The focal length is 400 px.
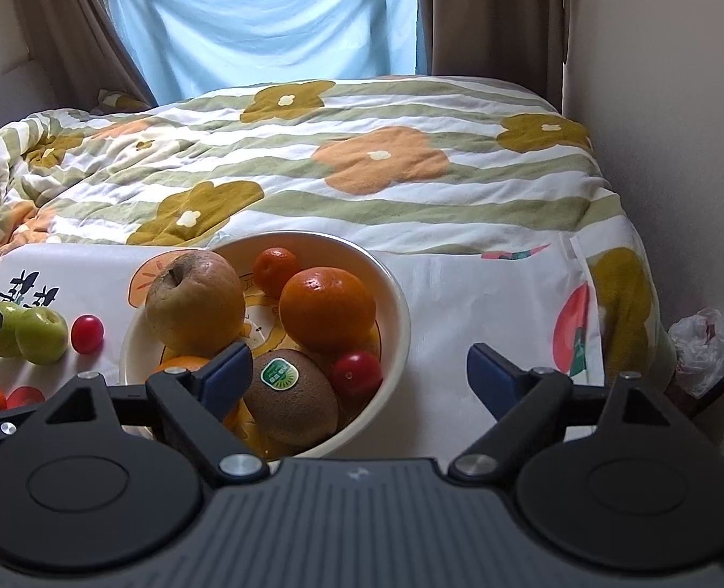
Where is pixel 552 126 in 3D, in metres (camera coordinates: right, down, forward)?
(0.464, -0.393, 0.829)

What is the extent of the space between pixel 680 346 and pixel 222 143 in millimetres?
1154

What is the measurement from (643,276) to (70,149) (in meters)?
1.59

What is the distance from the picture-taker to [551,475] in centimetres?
5.4

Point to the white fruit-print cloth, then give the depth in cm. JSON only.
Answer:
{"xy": [460, 300], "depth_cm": 30.3}

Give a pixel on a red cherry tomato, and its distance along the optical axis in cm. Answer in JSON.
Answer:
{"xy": [355, 373], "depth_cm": 22.5}

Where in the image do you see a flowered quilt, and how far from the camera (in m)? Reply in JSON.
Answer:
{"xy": [353, 166], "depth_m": 0.798}

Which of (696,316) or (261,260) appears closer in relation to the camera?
(261,260)

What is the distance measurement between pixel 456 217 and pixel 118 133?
1107 millimetres

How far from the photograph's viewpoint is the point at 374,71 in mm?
1417

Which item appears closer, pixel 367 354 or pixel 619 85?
pixel 367 354

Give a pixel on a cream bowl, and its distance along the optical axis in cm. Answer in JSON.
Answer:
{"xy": [398, 311], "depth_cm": 25.5}

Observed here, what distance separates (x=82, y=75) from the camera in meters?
1.32

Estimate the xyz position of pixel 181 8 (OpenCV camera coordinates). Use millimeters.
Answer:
(-751, -1155, 1210)

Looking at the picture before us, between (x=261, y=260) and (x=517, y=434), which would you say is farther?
(x=261, y=260)

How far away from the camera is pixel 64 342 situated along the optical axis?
282 mm

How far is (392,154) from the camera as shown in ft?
2.70

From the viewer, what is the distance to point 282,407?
0.21 m

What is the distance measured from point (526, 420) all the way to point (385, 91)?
114.0 centimetres

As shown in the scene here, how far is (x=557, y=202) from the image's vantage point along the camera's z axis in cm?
63.2

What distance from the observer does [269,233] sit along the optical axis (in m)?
0.32
